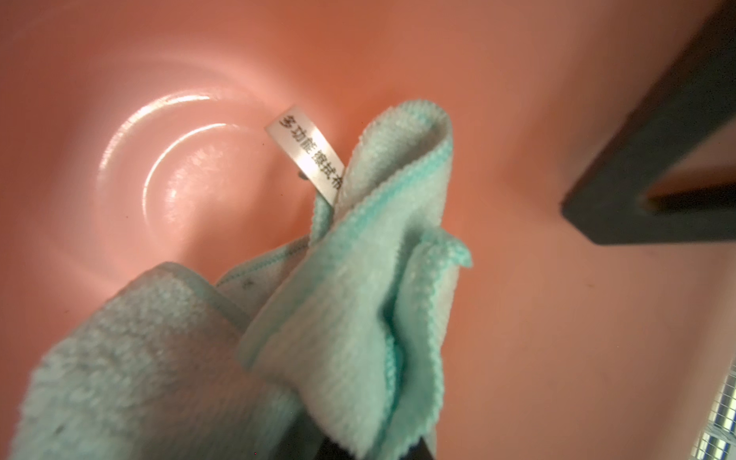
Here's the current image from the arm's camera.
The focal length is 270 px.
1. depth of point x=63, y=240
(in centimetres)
around 12 centimetres
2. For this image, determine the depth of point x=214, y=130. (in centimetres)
around 13 centimetres
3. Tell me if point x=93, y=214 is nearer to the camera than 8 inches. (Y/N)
Y
